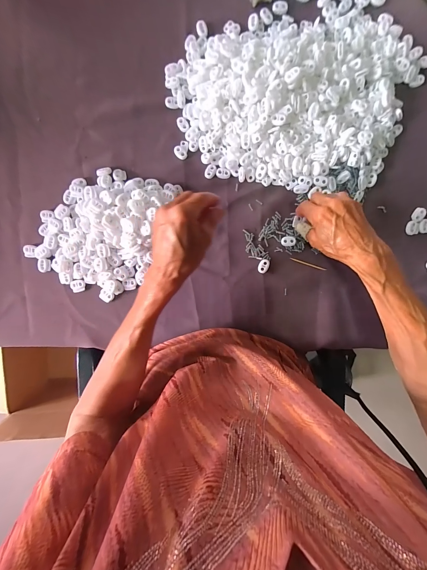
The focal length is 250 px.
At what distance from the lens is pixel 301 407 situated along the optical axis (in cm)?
25.9

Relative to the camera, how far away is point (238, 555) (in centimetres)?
14.2

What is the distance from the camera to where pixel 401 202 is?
40.0 cm

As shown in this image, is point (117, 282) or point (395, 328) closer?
point (395, 328)

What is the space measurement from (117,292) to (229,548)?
32.8 cm

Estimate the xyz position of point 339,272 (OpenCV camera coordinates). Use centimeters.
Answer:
(20.3, -2.0, 40.0)

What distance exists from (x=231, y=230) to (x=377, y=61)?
0.32 m

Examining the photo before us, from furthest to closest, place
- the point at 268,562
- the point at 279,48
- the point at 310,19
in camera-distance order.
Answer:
the point at 310,19, the point at 279,48, the point at 268,562

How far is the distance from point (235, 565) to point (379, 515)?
0.361 ft

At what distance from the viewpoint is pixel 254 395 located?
0.960ft

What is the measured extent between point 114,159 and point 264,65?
0.824ft

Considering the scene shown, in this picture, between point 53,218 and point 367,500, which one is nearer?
point 367,500

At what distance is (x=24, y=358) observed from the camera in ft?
2.62

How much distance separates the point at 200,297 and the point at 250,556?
299 millimetres

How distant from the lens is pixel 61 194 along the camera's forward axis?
1.257 ft

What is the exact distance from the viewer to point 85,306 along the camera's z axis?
0.40m

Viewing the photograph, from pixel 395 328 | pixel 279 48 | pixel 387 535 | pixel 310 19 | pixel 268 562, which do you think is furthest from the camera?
pixel 310 19

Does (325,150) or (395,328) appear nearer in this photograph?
(395,328)

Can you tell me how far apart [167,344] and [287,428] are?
21.1cm

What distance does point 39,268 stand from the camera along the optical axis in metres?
0.39

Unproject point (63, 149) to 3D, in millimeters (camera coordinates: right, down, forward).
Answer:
(-230, -206, 381)

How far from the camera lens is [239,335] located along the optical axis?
386 mm

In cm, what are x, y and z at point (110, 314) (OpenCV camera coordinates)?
(-16.5, 4.7, 40.1)
